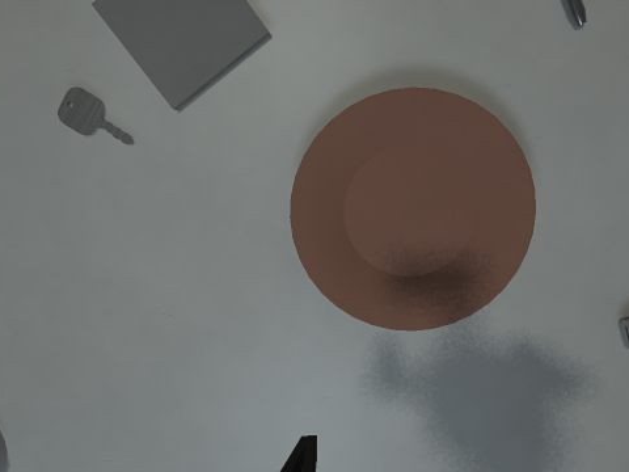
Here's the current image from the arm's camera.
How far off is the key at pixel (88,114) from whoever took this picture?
The camera is 33.2 cm from the key at pixel (88,114).
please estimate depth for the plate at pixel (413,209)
Estimated at 32.5 cm.
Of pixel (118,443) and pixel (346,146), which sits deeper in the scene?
Pixel (118,443) is the farther one.
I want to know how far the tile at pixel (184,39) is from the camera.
That's 31.2 cm.
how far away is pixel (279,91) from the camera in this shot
Its depth is about 32.2 cm.
